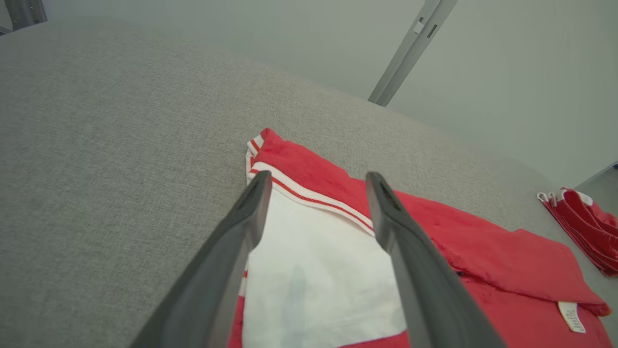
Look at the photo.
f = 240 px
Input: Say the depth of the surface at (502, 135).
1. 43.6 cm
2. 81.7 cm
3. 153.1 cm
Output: 2
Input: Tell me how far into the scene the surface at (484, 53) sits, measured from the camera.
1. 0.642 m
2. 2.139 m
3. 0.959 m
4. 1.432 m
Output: 1
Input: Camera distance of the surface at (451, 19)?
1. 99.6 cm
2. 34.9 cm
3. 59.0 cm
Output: 3
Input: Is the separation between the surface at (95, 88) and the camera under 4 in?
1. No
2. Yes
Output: 1
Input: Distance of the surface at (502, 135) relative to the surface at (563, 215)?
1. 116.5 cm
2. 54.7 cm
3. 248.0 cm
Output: 2
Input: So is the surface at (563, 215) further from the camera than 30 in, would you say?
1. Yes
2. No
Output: 2
